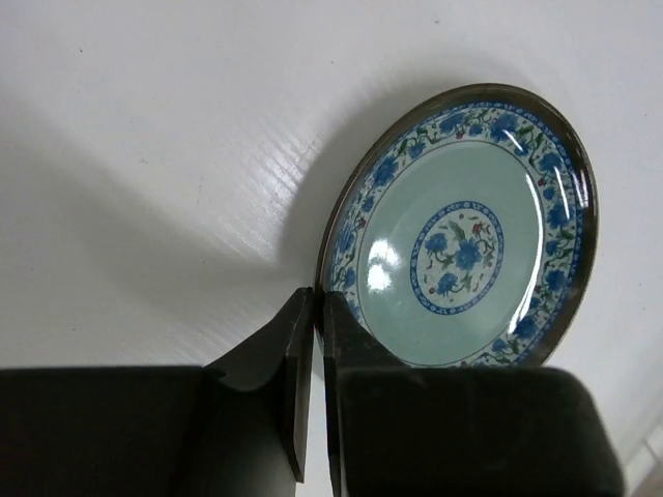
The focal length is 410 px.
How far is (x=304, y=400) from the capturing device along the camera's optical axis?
10.6cm

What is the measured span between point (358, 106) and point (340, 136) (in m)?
0.01

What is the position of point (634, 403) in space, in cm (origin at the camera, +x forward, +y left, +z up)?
(28.4, -21.2, -10.6)

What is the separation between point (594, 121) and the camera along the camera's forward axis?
203 mm

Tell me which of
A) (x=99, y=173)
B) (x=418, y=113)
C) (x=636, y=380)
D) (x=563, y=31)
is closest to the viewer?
(x=99, y=173)

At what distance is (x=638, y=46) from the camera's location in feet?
0.67

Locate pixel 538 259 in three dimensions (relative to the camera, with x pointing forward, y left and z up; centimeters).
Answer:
(19.6, -9.9, -0.2)

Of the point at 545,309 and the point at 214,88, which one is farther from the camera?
the point at 545,309

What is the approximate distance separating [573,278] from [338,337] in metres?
0.16

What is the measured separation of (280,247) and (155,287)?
45 millimetres

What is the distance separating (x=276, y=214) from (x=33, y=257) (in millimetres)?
76

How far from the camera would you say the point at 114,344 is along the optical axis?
0.449 ft

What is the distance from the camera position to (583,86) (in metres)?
0.20

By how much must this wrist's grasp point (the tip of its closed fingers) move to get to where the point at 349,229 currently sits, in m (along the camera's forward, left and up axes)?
(0.003, -0.011, 0.026)

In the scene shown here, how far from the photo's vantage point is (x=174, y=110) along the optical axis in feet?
0.42

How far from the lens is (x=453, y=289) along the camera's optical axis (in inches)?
7.11

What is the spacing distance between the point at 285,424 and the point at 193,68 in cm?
11.0

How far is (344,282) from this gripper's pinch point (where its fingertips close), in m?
0.01

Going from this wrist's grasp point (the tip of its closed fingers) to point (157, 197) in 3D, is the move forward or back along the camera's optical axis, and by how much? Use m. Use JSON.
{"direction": "back", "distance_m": 0.018}

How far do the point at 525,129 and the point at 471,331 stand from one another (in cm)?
9.3

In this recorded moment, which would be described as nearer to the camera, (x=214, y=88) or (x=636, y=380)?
(x=214, y=88)

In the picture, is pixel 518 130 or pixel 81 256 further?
pixel 518 130

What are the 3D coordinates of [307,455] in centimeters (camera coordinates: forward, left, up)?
(17.8, 1.2, -8.9)

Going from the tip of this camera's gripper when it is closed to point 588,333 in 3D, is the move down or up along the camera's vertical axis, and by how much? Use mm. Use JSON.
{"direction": "down", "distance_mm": 32}

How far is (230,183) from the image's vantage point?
139 mm

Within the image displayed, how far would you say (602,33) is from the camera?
19.2 cm

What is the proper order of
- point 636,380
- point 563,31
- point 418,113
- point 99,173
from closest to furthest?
point 99,173 < point 418,113 < point 563,31 < point 636,380
